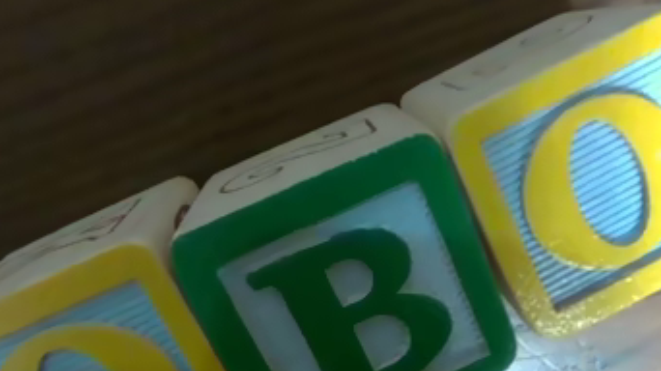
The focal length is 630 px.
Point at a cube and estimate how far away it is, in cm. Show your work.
Location: (333, 273)
Edges: (211, 341), (472, 225)
Apparent span = √((472 − 211)² + (341 − 225)²) = 286 px
Actual span ≈ 3.0 cm
Depth = focal length × actual span ÷ apparent span = 630 × 3.0 ÷ 286 = 6.6 cm
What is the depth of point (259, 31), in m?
0.087
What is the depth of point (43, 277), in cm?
6.2
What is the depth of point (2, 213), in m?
0.088
